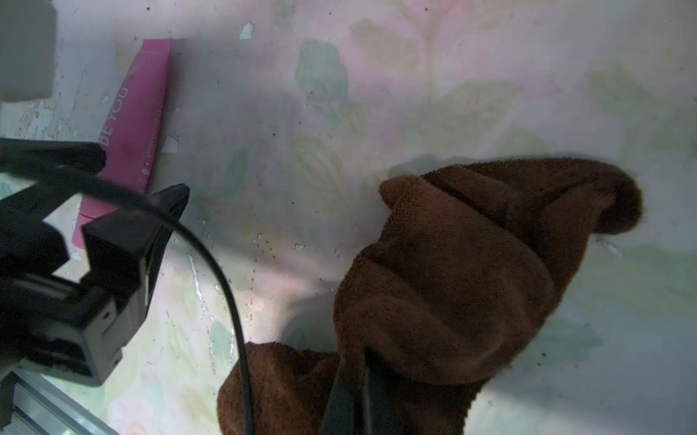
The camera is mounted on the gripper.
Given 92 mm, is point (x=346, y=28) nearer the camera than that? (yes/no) no
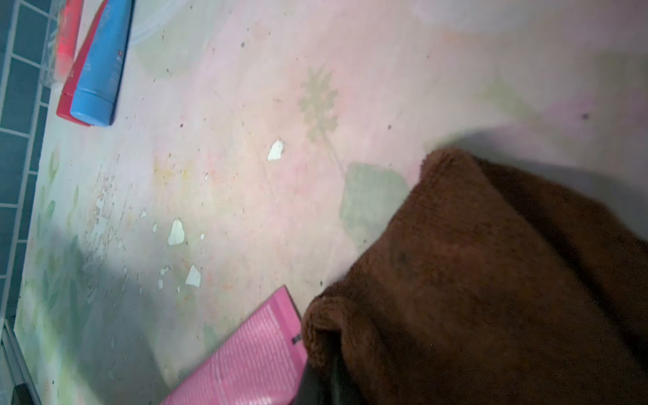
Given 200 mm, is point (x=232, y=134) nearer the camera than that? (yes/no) yes
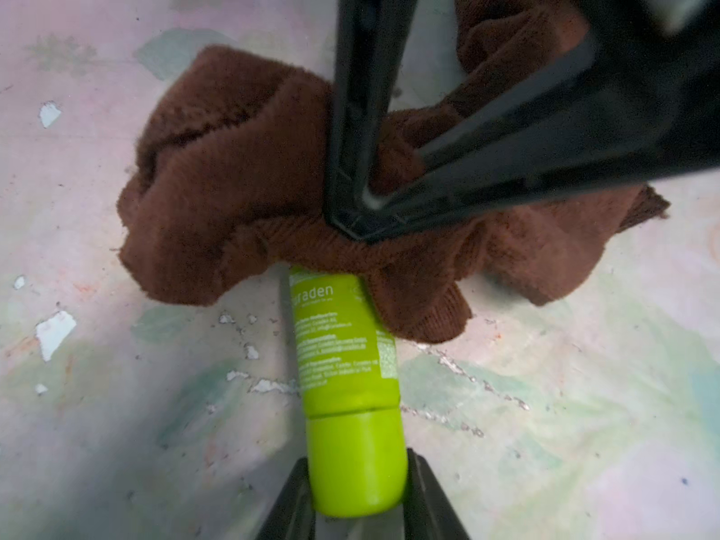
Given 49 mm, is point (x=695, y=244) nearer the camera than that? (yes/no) no
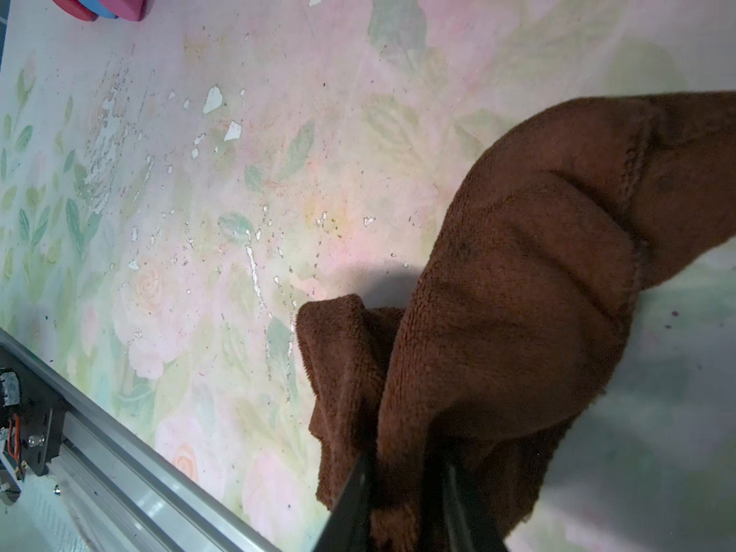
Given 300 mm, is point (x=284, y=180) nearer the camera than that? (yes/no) yes
